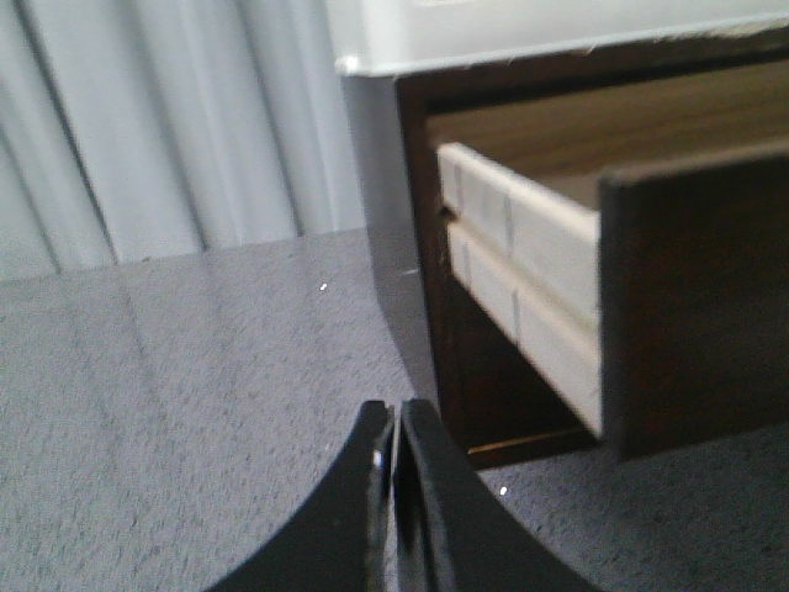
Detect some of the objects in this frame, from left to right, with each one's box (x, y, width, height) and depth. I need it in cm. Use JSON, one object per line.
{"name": "white curtain", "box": [0, 0, 364, 279], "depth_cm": 70.6}
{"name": "dark brown wooden drawer cabinet", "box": [393, 28, 396, 438], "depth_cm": 13.8}

